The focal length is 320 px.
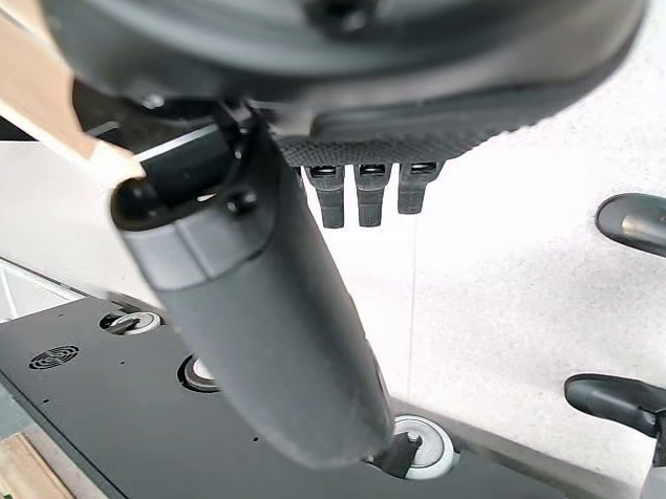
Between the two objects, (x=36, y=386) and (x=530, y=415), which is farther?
(x=36, y=386)

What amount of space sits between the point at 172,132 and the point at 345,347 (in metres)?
0.052

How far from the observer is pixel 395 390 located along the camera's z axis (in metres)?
0.612

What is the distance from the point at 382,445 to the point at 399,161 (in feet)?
0.255

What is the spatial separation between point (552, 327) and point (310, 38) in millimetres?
550

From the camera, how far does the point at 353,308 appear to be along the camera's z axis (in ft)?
0.254

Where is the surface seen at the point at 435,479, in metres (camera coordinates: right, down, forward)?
(0.168, 0.375, 0.501)

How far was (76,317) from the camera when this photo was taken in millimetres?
973

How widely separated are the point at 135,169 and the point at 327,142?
19.5 centimetres

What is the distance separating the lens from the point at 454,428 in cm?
56.2

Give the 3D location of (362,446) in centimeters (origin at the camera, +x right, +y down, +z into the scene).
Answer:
(0.7, 4.9, 7.7)

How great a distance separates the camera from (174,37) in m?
0.042

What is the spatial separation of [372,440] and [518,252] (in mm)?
466

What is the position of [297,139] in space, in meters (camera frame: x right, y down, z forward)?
(-0.007, -0.022, 0.064)

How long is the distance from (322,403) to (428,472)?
583mm

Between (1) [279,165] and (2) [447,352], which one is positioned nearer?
(1) [279,165]

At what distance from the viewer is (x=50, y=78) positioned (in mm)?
193

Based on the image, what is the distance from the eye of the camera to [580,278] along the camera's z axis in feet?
1.418

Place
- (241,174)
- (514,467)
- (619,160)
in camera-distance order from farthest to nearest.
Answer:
(514,467)
(619,160)
(241,174)

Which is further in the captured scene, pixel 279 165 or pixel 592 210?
pixel 592 210

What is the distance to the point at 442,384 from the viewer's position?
0.559 metres

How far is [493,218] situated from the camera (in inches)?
18.45

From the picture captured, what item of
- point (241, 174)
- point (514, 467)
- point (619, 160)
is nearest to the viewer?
point (241, 174)
